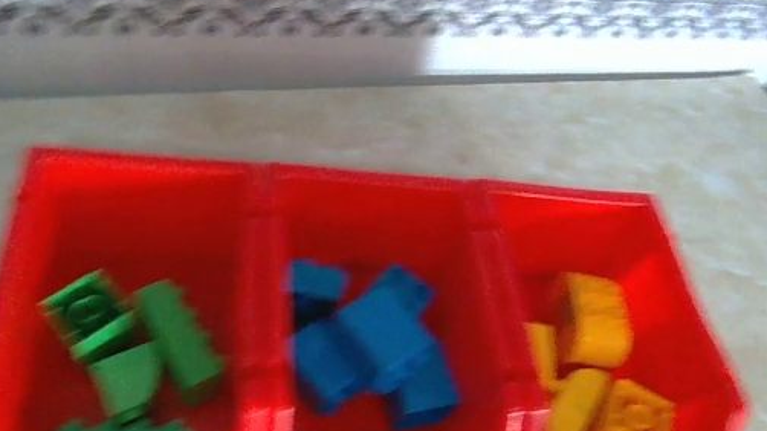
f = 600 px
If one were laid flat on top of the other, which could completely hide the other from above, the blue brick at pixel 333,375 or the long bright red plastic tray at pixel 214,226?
the long bright red plastic tray
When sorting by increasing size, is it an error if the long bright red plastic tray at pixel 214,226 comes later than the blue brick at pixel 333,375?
no
